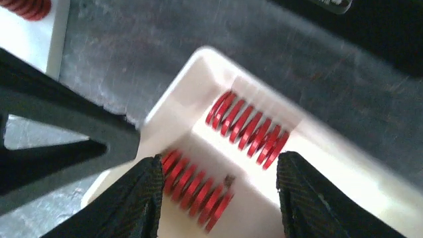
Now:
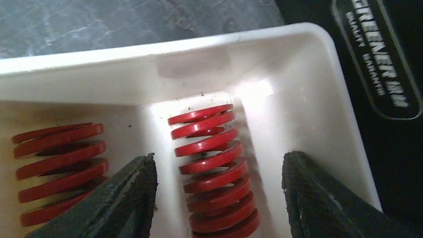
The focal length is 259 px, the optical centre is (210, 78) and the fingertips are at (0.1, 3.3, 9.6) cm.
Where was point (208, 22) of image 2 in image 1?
[217, 33]
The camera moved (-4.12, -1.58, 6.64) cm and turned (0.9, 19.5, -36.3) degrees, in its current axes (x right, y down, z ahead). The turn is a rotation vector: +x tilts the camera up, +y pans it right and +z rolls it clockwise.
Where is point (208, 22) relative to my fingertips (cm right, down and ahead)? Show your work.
Same point in image 1: (217, 33)
Lens distortion: small
With the camera's turn undone = (217, 33) rotated by (-0.9, -19.5, 36.3) degrees = (158, 21)
Shift in x = 158 − 208 = -50 px
Pixels from centre = 158 − 210 = -52 px
Depth = (focal length × move right − pixels from centre × move ahead) / shift = (259 × (-4.12) − (-52) × 6.64) / (-50) = (-1067.08 − (-345.28)) / (-50) = -721.8 / (-50) = 14.4 cm
Right of the camera = (x − centre x) × depth / focal length = (208 − 210) × 14.4 / 259 = -0.1 cm
Down from the camera = (y − centre y) × depth / focal length = (22 − 78) × 14.4 / 259 = -3.1 cm
Offset = (right, down, depth) − fingertips = (-0.1, -3.1, 14.4) − (0.1, 3.3, 9.6) = (-0.2, -6.4, 4.8) cm
Between the fingers? no
